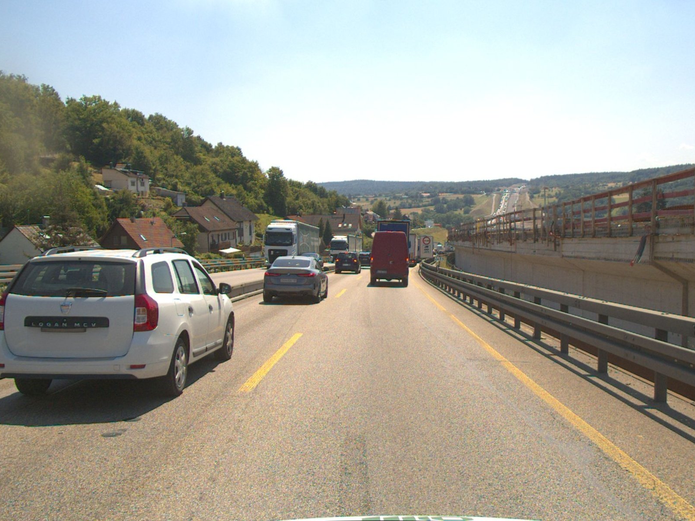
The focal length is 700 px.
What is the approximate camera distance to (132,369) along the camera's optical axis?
20.7 feet

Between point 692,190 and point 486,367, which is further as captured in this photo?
point 692,190

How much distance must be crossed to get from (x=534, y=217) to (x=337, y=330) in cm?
2333

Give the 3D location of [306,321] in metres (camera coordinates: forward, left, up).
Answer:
(16.24, 0.94, -1.34)

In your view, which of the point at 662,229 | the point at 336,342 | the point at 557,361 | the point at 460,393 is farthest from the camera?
the point at 662,229

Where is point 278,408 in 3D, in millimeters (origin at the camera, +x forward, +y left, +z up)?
(7099, 695, -1420)

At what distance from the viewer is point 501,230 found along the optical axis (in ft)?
148

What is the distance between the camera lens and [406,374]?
9.19 meters

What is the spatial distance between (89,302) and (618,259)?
21.1 meters

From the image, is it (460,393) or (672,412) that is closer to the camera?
(672,412)

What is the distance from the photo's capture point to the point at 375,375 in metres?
8.95

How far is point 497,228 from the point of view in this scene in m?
46.6

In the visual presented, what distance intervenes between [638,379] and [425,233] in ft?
149

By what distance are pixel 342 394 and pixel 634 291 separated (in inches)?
793

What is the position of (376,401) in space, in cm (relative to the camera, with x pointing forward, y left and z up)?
(740, -31, -142)

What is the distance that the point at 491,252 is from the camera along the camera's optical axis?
5190 cm

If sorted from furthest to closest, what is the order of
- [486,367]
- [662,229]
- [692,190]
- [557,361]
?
[662,229] → [692,190] → [557,361] → [486,367]

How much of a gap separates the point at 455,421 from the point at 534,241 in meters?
30.2

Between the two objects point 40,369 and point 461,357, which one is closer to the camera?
point 40,369

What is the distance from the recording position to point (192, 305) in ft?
26.5

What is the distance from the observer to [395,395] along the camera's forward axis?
773 centimetres

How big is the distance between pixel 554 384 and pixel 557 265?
90.4 ft

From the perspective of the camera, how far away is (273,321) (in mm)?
16019
